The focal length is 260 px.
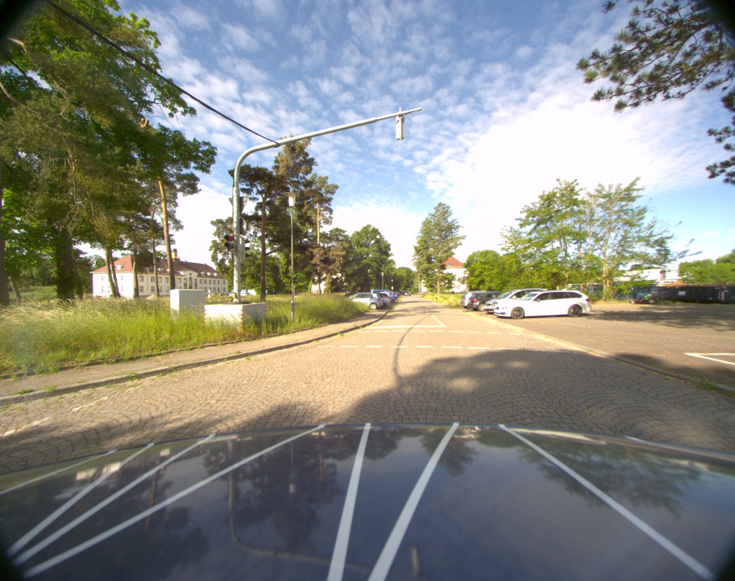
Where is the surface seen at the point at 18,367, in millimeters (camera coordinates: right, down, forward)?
(-6743, 1486, 5022)

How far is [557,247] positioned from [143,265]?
62652mm

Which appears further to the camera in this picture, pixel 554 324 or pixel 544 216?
pixel 544 216

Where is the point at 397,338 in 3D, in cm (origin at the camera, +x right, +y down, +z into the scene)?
(104, 168, 902)

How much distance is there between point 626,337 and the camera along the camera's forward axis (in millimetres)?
8402

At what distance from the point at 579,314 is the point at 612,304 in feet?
36.0

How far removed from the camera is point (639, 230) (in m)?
20.5

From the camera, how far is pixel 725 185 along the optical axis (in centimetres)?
777

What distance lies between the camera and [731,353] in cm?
614

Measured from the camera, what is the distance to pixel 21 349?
17.4ft

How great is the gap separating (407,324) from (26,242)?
1953 centimetres

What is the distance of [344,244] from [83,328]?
216 feet

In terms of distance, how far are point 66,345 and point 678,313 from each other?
79.0ft

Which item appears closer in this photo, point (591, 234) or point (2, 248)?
point (2, 248)

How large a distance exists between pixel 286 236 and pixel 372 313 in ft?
38.3

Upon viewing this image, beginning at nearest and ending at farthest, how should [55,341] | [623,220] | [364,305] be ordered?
[55,341] → [364,305] → [623,220]

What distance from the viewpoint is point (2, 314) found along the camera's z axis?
752cm

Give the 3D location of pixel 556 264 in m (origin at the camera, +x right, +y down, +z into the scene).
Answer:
(14.12, -1.93, 19.42)

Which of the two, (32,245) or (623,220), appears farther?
(623,220)

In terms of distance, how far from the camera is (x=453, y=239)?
260 ft

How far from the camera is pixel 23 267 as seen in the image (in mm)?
13257

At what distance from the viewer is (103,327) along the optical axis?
6721 millimetres

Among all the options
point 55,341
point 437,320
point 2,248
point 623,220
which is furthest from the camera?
point 623,220
